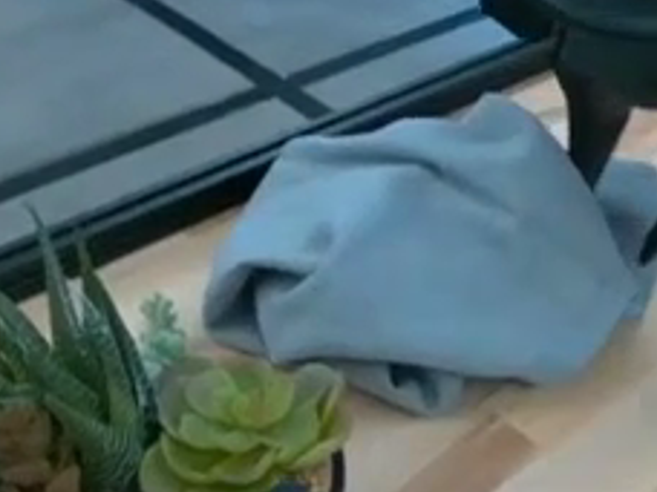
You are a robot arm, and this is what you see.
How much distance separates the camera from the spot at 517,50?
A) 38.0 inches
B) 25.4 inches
B)
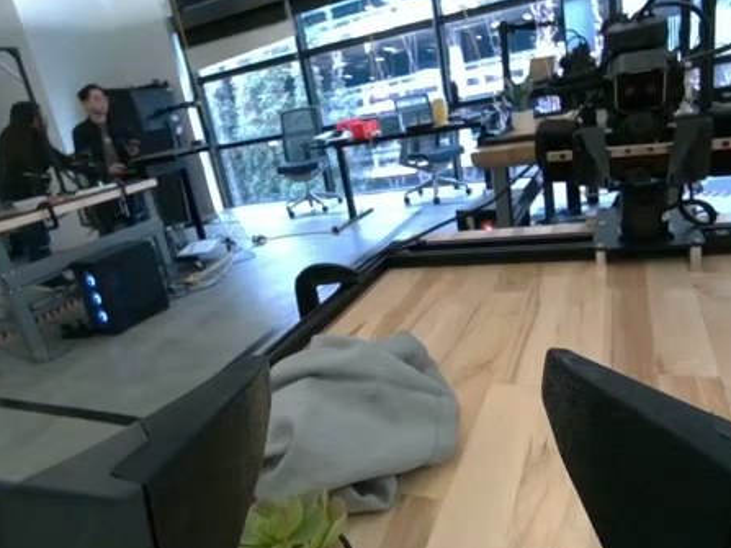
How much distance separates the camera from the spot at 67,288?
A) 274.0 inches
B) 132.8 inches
B)
